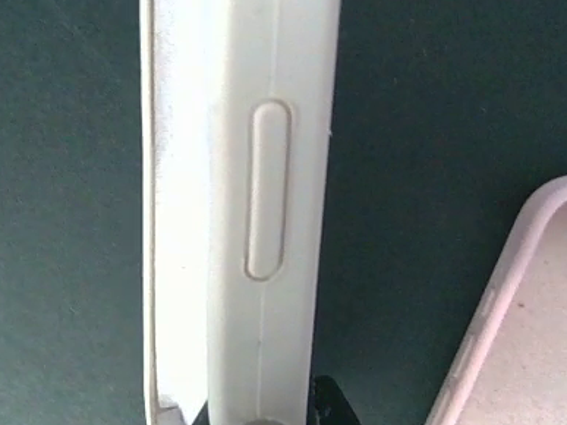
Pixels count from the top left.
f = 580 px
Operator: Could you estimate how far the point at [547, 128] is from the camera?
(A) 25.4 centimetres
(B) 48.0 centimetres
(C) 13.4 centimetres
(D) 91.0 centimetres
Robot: C
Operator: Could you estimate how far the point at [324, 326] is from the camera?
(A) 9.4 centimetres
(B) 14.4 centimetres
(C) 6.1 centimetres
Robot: B
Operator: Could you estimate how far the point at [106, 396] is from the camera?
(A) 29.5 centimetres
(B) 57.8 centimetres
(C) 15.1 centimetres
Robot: C
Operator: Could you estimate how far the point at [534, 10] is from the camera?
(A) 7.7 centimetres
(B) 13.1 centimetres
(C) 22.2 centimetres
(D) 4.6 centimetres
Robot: B
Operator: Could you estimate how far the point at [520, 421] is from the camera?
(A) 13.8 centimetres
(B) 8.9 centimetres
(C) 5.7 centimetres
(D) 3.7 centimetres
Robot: A
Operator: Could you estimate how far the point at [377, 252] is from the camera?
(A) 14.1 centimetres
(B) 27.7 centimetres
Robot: A
